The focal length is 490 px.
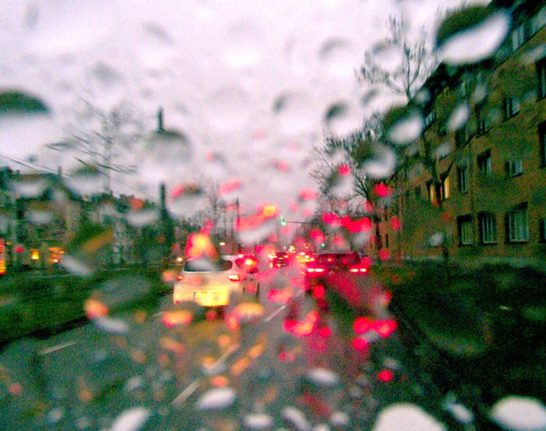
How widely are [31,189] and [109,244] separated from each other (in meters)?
5.30

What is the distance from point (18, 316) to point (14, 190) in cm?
1039

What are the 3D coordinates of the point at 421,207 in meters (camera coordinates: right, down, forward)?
(13.40, -0.62, 43.37)

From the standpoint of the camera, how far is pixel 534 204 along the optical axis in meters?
23.4

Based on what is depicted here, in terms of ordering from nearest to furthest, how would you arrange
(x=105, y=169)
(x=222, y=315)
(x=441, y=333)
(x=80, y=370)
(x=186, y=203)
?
(x=80, y=370) < (x=441, y=333) < (x=222, y=315) < (x=105, y=169) < (x=186, y=203)

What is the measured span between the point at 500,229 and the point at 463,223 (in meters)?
7.72

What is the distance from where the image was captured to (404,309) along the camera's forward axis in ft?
36.6

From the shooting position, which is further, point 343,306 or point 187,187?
point 187,187

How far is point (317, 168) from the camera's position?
30.6 meters

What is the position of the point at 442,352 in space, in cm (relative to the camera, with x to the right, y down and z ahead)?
(235, 188, 654)

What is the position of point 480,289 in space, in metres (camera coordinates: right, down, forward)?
(6.27, 2.22, 14.30)

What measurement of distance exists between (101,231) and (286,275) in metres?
8.01

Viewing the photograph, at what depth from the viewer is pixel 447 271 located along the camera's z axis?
55.7ft

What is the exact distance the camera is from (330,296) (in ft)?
42.8

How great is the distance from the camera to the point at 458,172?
34.1 metres

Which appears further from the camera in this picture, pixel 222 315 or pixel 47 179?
pixel 47 179

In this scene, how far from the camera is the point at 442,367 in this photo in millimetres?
5964

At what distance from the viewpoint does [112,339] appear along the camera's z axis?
29.2ft

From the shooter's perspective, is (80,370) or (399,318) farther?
(399,318)

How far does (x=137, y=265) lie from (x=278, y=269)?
4732 cm

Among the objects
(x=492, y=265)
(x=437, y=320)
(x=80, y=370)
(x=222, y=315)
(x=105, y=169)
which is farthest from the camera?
(x=492, y=265)

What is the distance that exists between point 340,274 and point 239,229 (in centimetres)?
320

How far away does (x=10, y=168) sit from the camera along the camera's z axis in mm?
20285
